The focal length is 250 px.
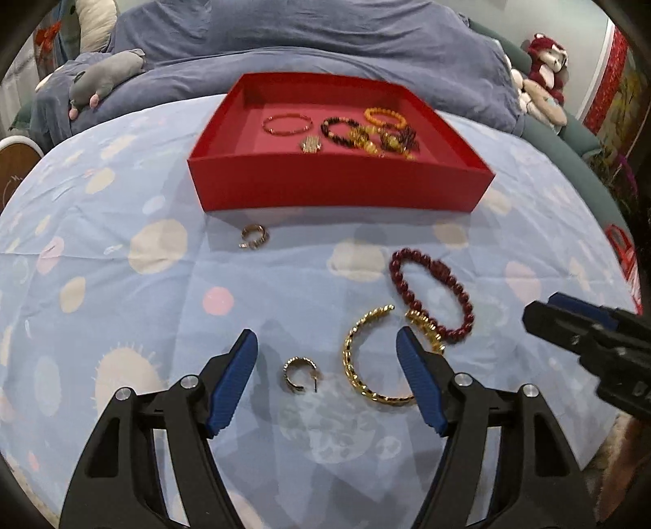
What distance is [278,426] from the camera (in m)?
0.104

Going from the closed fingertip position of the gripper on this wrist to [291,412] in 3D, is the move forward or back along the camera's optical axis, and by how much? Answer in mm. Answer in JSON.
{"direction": "back", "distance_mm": 21}

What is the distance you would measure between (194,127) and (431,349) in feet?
1.144

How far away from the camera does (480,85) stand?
79.0 cm

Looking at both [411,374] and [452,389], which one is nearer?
[452,389]

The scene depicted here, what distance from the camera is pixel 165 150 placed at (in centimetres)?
22.4

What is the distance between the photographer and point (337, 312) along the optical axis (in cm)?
14.3

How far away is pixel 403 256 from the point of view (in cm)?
16.7

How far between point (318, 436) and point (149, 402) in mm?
81

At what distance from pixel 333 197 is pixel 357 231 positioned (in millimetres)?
32

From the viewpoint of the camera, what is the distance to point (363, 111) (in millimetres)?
314

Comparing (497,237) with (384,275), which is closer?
(384,275)

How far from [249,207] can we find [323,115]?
19.8cm

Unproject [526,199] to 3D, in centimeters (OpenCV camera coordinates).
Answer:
(27.4, -8.9, 25.1)

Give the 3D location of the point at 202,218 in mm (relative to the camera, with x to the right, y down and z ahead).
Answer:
(-93, -35, 171)

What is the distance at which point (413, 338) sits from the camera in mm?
102

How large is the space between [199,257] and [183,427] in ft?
0.401

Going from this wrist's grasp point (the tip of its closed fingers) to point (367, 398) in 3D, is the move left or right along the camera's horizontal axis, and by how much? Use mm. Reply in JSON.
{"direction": "right", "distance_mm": 22}

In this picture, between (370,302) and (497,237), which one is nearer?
(370,302)

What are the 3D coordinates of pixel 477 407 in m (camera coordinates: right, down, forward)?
(0.046, 0.043, 0.056)

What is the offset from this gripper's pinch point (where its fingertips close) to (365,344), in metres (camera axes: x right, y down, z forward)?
(0.022, 0.010, 0.003)

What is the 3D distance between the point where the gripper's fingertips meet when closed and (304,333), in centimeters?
1.2

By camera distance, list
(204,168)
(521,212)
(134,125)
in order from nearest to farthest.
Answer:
(204,168) → (521,212) → (134,125)

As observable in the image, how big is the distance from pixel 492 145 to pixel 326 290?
42.0 centimetres

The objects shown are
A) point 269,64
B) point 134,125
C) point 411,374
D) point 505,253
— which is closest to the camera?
point 411,374

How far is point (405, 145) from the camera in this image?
0.833ft

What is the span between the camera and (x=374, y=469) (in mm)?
95
